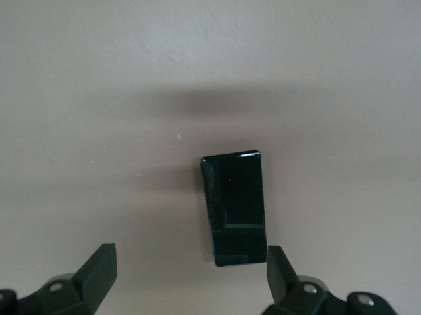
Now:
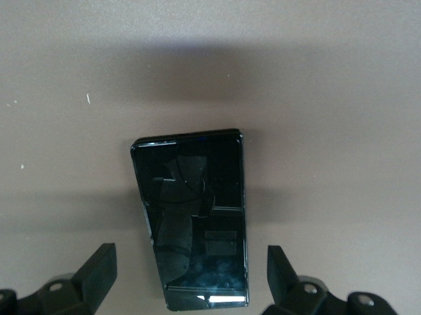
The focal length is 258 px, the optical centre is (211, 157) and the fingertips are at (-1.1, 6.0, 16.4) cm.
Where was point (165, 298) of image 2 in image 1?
[215, 259]
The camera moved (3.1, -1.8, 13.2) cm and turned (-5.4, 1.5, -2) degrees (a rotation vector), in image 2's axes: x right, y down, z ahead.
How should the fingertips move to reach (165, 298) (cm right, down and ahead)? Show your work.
Match in image 1: (215, 259)
Lens distortion: small
Without the rotation = (215, 259) rotated by (5.4, -1.5, 2) degrees = (205, 232)
Disparity in y = 232 - 298 = -66 px
Pixels from centre = 232 - 157 = 75 px
Depth = (focal length * move down - pixels from centre * move ahead) / disparity = (258 * (-1.8) - 75 * 13.2) / (-66) = (-464.4 - 990) / (-66) = -1454.4 / (-66) = 22.0 cm
Right of the camera: about -4.0 cm
Down from the camera: about 12.2 cm
Offset = (right, down, depth) - fingertips = (-4.0, 12.2, 22.0) - (-1.1, 6.0, 16.4) = (-2.9, 6.2, 5.6) cm
Would closing now pinch that exact spot? no
